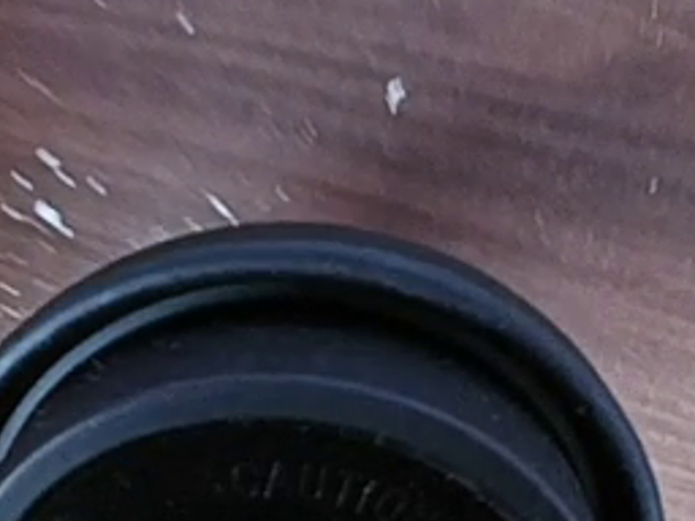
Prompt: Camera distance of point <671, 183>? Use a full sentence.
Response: From where the picture was taken, point <671, 183> is about 0.240 m away.

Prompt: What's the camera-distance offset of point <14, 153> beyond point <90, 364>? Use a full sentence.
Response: The depth of point <14, 153> minus the depth of point <90, 364> comes out to 0.158 m.

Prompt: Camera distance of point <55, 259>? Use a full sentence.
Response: The z-distance from the camera to point <55, 259> is 0.250 m.

